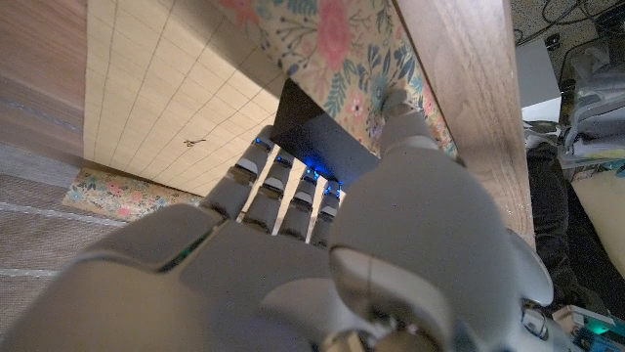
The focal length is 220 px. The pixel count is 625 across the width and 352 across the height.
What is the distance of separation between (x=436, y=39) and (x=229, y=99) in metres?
0.176

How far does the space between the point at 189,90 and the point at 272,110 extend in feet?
0.262

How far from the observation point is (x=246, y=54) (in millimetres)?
163

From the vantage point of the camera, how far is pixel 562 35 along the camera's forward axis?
91.5 cm

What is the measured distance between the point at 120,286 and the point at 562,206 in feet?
4.516

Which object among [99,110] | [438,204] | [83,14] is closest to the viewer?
[438,204]

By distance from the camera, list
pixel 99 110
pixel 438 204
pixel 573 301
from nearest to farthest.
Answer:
1. pixel 438 204
2. pixel 99 110
3. pixel 573 301

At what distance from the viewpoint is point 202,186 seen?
0.483 m

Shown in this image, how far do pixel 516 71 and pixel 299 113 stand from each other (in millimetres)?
151

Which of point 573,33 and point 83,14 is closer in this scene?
point 83,14

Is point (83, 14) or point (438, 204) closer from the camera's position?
point (438, 204)

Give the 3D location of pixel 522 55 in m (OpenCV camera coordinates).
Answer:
(0.907, -0.521, 0.953)

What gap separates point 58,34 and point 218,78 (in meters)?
0.124

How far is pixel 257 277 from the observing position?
0.062 meters

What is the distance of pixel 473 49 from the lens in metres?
0.137

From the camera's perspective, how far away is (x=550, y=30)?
908 millimetres

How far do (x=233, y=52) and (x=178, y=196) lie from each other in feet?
1.518

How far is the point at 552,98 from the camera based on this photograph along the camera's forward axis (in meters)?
0.854

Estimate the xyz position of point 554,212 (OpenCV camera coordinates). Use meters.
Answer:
(1.002, 0.113, 0.914)

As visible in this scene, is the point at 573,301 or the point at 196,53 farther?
the point at 573,301

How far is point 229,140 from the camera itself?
0.284 meters

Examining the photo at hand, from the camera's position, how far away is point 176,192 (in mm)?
520

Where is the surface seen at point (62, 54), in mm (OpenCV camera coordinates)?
(-224, -105, 191)
